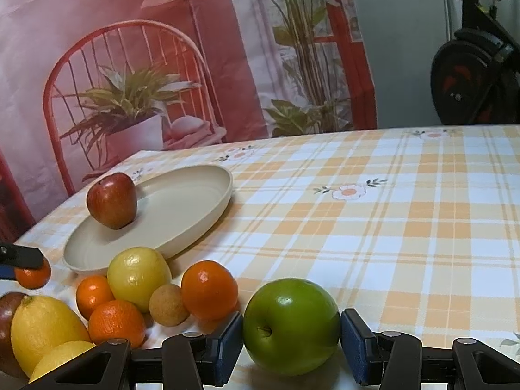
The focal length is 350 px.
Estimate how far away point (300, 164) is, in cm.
39.6
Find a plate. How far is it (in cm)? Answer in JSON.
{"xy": [170, 212], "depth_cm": 35.4}
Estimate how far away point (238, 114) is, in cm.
84.3
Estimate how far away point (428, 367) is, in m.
0.086
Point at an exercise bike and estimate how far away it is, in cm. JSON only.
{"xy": [516, 73], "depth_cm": 90.6}
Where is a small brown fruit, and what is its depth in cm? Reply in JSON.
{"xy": [166, 305], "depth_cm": 20.4}
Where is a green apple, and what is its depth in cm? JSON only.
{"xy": [292, 327], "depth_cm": 12.3}
